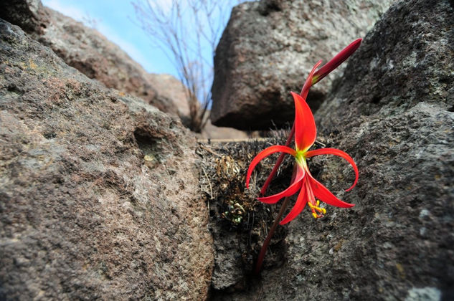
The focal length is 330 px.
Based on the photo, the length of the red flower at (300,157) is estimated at 4.5 inches.
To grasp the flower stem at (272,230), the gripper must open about 0.2 inches.
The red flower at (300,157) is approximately 3.0 inches in width.
